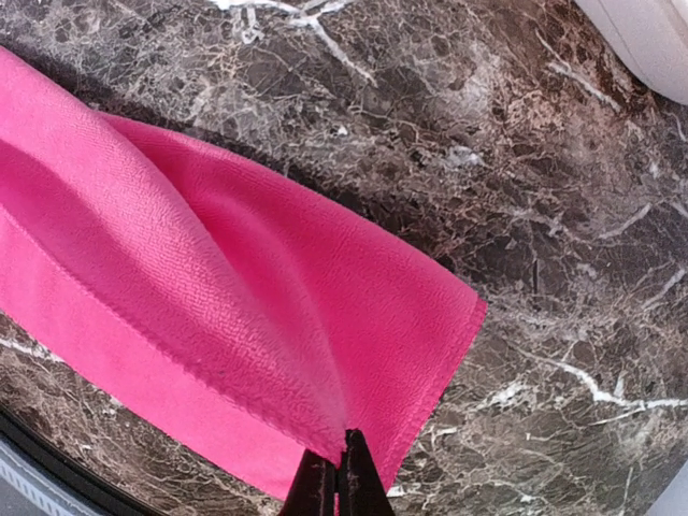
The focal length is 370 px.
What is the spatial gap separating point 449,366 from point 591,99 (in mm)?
150

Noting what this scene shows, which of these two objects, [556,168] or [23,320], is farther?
[23,320]

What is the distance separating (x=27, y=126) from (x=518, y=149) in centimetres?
24.6

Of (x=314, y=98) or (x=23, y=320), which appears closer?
(x=314, y=98)

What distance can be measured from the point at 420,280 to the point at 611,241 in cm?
11.1

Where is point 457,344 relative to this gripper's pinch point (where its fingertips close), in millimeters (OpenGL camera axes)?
(52, 16, -54)

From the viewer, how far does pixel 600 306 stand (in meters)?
0.161

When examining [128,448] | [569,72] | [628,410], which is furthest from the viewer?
[128,448]

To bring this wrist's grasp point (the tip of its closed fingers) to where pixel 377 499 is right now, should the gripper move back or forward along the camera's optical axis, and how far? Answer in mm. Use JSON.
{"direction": "back", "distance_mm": 32}

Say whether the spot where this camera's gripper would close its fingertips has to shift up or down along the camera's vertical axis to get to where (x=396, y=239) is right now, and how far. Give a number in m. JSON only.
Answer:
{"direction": "up", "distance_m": 0.060}

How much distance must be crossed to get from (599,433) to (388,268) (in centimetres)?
18.4

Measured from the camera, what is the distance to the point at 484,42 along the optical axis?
0.144 m

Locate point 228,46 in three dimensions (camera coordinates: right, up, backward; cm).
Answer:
(-5.1, 10.2, -15.3)

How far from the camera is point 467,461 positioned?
18.2 cm

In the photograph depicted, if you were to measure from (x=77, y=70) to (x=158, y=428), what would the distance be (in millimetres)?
221

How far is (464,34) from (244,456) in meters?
0.245

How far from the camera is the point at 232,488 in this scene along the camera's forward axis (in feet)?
0.648

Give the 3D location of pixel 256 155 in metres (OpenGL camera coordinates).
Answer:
(-0.035, 0.047, -0.161)

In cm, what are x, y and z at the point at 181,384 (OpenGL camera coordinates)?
(-8.0, -6.6, -17.4)

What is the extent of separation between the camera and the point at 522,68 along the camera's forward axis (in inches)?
5.67

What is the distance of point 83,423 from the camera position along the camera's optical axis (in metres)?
0.200

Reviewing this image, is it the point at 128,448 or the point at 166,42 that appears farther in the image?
the point at 128,448

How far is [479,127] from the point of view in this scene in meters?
0.152

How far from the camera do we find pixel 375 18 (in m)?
0.146

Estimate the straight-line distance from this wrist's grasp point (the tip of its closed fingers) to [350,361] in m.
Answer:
0.053

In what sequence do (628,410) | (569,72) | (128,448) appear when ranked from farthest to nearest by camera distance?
(128,448) → (628,410) → (569,72)

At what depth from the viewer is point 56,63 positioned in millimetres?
158
